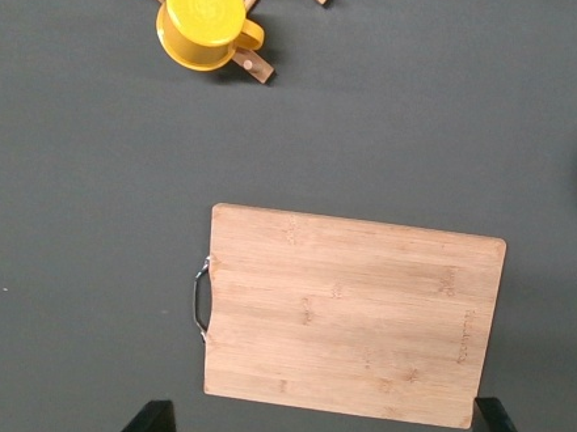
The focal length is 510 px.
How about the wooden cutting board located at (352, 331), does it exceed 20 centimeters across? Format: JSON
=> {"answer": true}
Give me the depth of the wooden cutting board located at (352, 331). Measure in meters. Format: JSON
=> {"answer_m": 0.593}
